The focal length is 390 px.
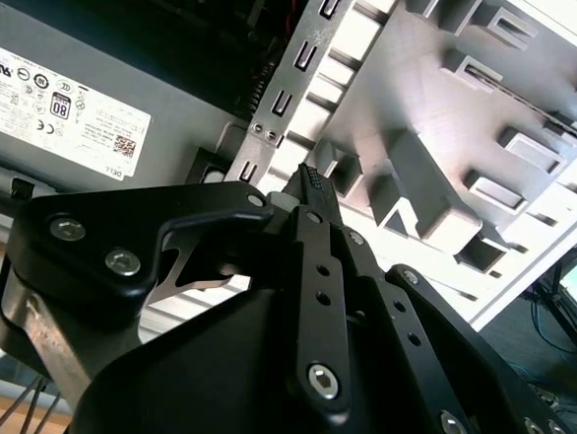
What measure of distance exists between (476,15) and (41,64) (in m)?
0.294

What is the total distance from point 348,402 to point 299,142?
31.3cm

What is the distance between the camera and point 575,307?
1.268m

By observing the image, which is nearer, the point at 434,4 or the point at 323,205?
the point at 323,205

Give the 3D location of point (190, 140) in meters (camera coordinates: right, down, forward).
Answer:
(-0.049, -0.038, 0.195)

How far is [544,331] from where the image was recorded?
1613 mm

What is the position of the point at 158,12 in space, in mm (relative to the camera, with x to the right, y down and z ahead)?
(-99, -155, 290)

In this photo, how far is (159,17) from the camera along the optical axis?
0.288 m

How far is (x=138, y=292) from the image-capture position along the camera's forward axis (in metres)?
0.073

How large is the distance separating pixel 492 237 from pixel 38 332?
1.255 ft

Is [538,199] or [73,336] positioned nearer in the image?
[73,336]

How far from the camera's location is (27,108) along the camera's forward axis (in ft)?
0.614

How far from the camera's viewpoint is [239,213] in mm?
107

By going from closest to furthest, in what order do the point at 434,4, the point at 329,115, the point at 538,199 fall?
the point at 434,4 < the point at 329,115 < the point at 538,199

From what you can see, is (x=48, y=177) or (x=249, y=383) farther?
(x=48, y=177)

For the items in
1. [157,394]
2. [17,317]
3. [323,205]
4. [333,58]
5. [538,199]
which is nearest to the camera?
[157,394]

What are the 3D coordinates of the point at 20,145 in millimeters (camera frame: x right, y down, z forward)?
(-139, -37, 198)

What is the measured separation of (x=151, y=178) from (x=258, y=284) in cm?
11.9

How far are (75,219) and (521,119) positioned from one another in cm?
36.9

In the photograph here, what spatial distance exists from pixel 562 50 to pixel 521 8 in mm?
51

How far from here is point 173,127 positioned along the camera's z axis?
0.628ft

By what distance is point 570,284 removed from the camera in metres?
1.347

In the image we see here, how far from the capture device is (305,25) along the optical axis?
0.504 feet
